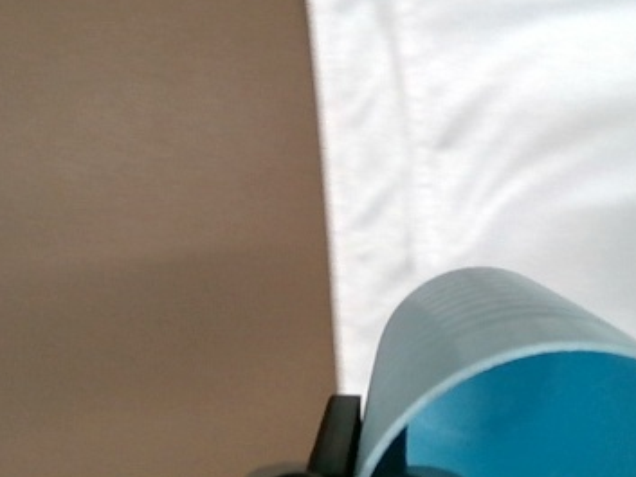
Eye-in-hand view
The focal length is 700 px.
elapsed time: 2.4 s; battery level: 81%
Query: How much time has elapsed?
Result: The elapsed time is 2.4 s.
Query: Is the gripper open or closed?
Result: Hard to tell; it's mostly hidden
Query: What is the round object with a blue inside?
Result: It looks like a plastic cup.
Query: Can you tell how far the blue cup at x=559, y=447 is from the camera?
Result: 7.5 inches
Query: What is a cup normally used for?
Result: Holding drinks
